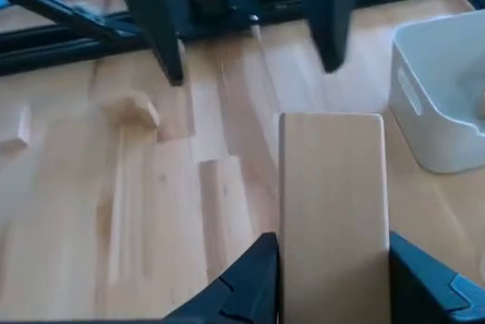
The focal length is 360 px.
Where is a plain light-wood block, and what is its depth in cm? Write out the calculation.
Location: (334, 204)
Endpoints: (280, 229), (388, 227)
Apparent size = sqrt((388 - 280)**2 + (229 - 227)**2) = 108 px
Actual size ~ 2.9 cm
Depth = focal length * actual size / apparent size = 360 * 2.9 / 108 = 9.7 cm
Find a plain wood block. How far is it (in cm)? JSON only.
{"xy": [11, 130], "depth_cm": 40.3}
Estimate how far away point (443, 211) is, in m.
0.333
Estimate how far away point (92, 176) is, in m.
0.376
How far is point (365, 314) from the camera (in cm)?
9.2
